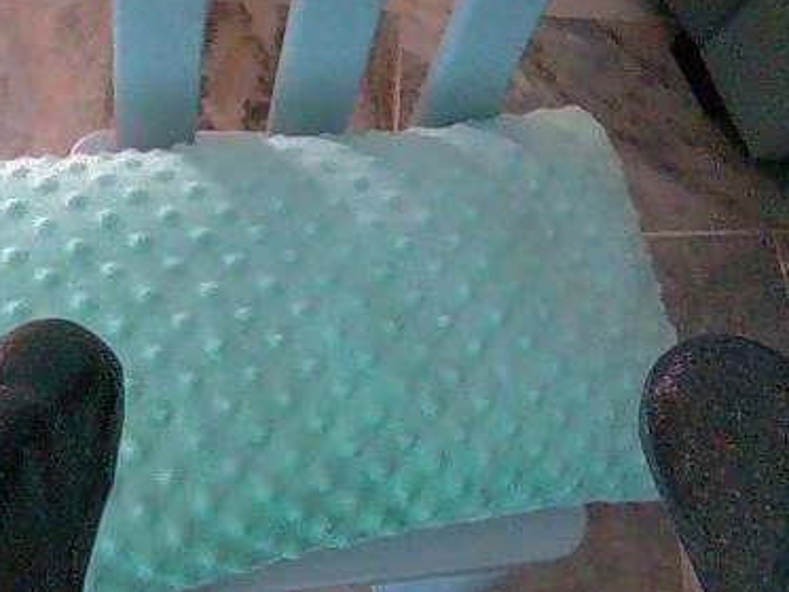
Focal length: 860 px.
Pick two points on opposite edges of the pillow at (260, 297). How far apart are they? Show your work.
Actual size ≈ 24.2 cm
Edges: (246, 133), (287, 588)
Apparent size = √((287 − 246)² + (588 − 133)²) = 457 px
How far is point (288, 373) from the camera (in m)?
0.393
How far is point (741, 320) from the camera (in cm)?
93.7
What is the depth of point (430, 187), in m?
0.442
